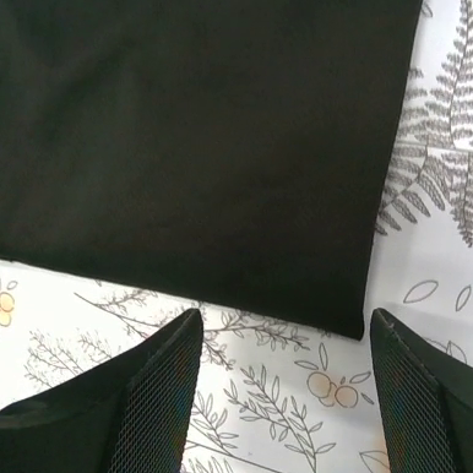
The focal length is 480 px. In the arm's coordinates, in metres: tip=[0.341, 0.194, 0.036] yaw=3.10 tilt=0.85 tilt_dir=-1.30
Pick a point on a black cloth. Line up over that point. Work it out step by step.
Black cloth: at (162, 124)
Where the gripper would land: (306, 307)
Offset right in the picture ≈ -0.053 m
Offset up in the picture ≈ 0.066 m
Picture right, in the arm's axes = (cos(yaw), sin(yaw)) = (cos(3.10), sin(3.10)) = (-0.999, 0.042)
Picture up, in the arm's axes = (-sin(yaw), cos(yaw)) = (-0.042, -0.999)
Move = offset right * picture right + offset up * picture up = -0.053 * (-0.999, 0.042) + 0.066 * (-0.042, -0.999) = (0.050, -0.068) m
Target = tip + move = (0.341, 0.194) + (0.050, -0.068) = (0.391, 0.126) m
Distance to move = sqrt(0.050^2 + (-0.068)^2) = 0.084 m
Lined up before the move (within 0.02 m)? 0.084 >= 0.02, so no
